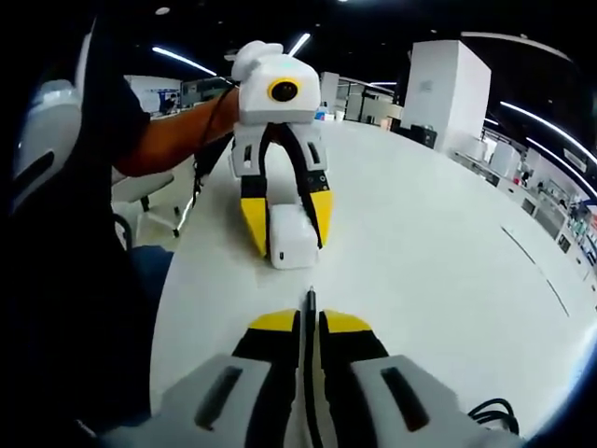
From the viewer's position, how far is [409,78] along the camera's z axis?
229.4cm

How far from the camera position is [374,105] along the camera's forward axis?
5576 millimetres

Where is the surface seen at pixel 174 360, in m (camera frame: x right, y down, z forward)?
(-0.084, 0.086, 0.082)

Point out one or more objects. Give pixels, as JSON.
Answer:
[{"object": "cable", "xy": [308, 309]}]

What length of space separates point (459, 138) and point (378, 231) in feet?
9.950

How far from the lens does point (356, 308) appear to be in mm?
136

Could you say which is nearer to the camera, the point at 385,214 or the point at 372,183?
the point at 385,214

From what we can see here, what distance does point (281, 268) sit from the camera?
15.8 cm

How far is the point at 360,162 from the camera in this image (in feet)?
1.472

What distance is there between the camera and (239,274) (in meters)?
0.151

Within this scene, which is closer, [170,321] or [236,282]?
[170,321]

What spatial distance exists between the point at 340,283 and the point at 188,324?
12.2 cm

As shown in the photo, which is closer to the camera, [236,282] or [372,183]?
[236,282]

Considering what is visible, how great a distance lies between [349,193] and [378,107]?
22.898 feet

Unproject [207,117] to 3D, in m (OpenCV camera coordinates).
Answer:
(-0.143, -0.155, 0.226)

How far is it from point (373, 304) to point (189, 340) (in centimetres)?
13.6

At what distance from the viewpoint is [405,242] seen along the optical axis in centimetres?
21.0

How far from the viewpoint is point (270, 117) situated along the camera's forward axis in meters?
0.161
